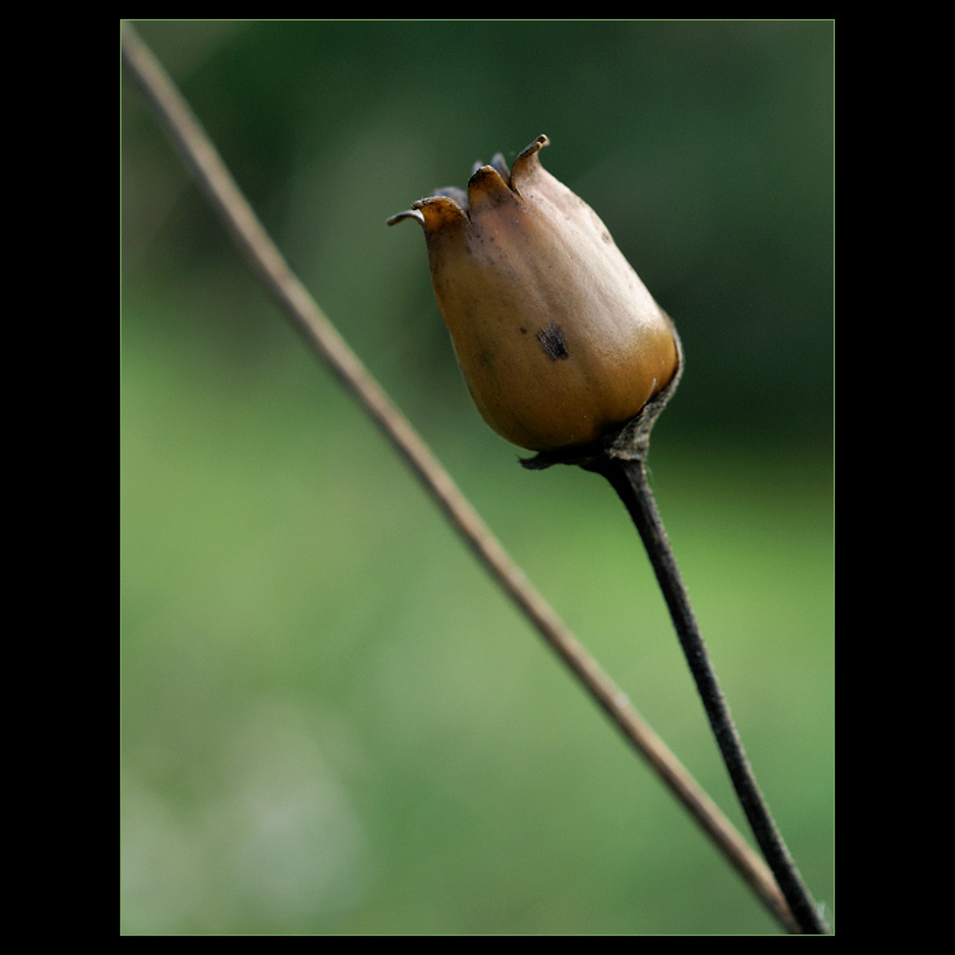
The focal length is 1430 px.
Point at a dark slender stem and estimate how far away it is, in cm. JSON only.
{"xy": [707, 686], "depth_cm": 6.3}
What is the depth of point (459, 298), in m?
0.060
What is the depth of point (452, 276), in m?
0.060
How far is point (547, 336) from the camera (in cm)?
6.0
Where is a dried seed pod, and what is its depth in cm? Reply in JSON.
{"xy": [542, 306], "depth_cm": 6.0}
